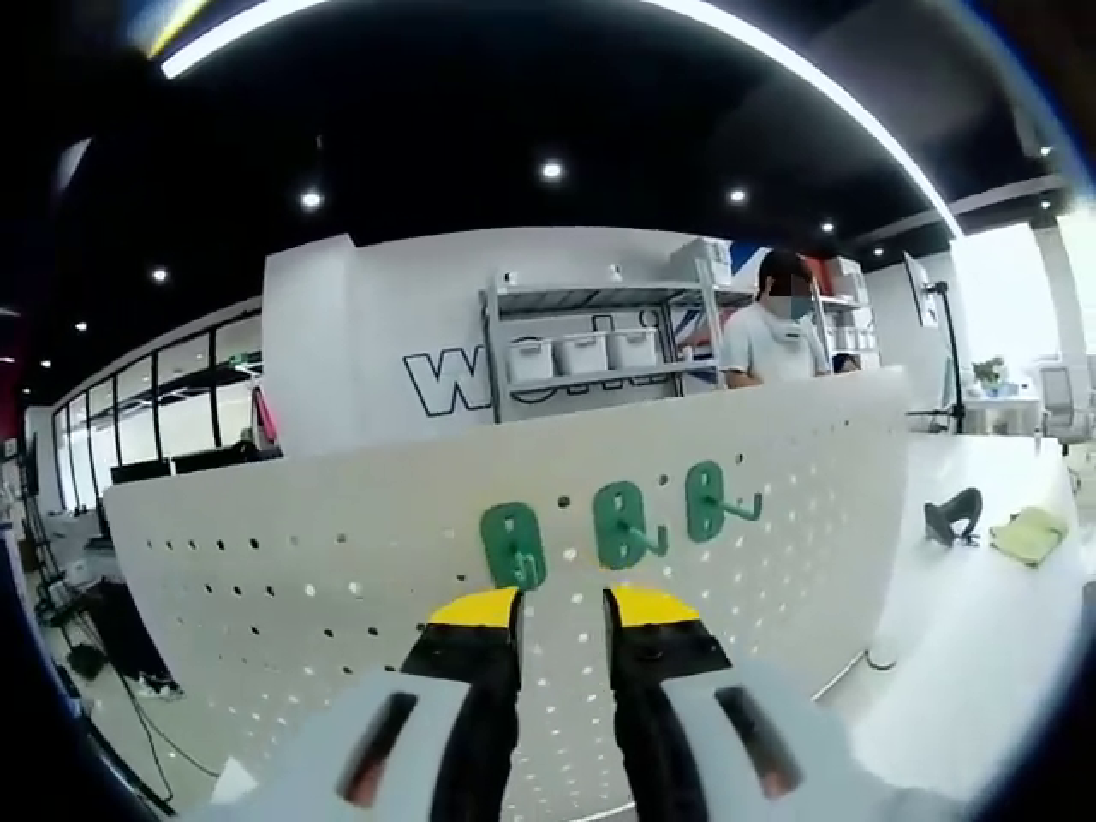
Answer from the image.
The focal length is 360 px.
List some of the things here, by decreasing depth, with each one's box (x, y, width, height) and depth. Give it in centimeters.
1. gray metal shelf: [498, 281, 254, 38]; 215.4 cm
2. white storage bin: [608, 327, 50, 43]; 214.3 cm
3. white storage bin: [555, 332, 53, 43]; 211.4 cm
4. white storage bin: [507, 339, 48, 45]; 207.1 cm

